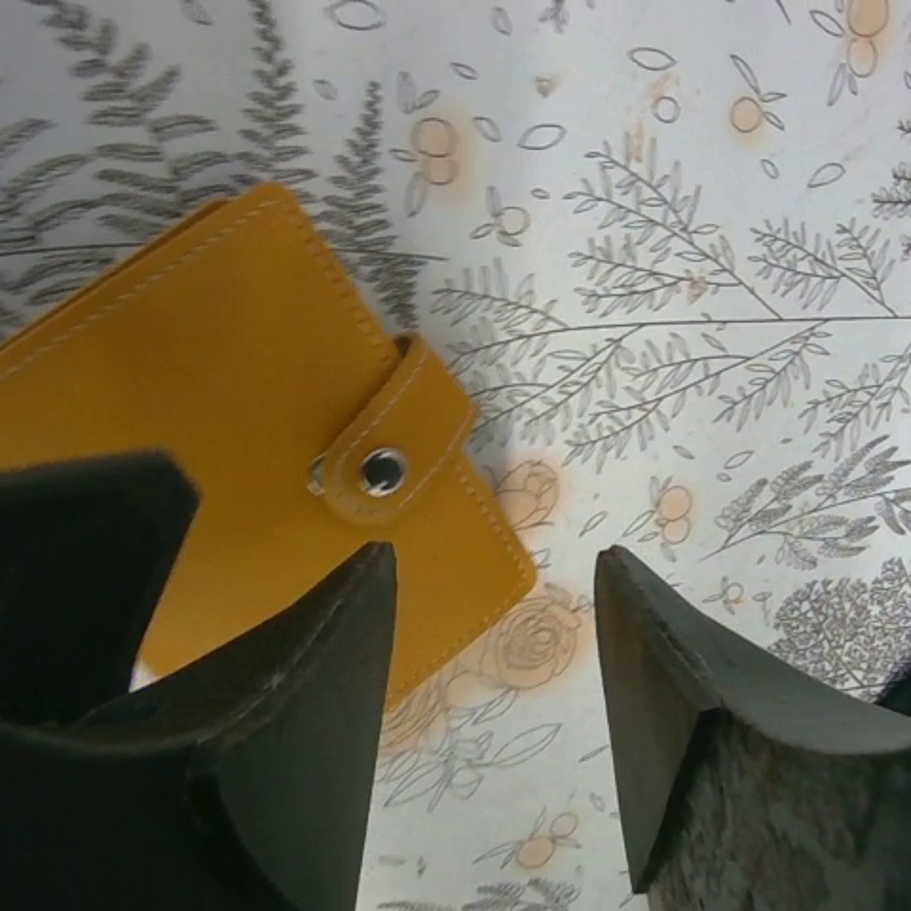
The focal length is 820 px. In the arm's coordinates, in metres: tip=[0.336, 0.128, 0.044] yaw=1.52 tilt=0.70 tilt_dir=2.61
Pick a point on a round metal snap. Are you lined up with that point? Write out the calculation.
Round metal snap: pixel (386, 464)
Spot straight below the gripper: (450, 522)
Gap right in the picture ~ -0.014 m
Gap up in the picture ~ 0.014 m
Picture right, in the arm's axes = (cos(yaw), sin(yaw)) = (cos(1.52), sin(1.52)) = (0.051, 0.999)
Picture up, in the arm's axes = (-sin(yaw), cos(yaw)) = (-0.999, 0.051)
Move = gap right * picture right + gap up * picture up = -0.014 * (0.051, 0.999) + 0.014 * (-0.999, 0.051) = (-0.015, -0.013) m
Goal = tip + move = (0.336, 0.128) + (-0.015, -0.013) = (0.321, 0.115) m
Length of the move = sqrt((-0.015)**2 + (-0.013)**2) = 0.01985 m
Lined up (within 0.02 m)? 0.01985 < 0.02, so yes
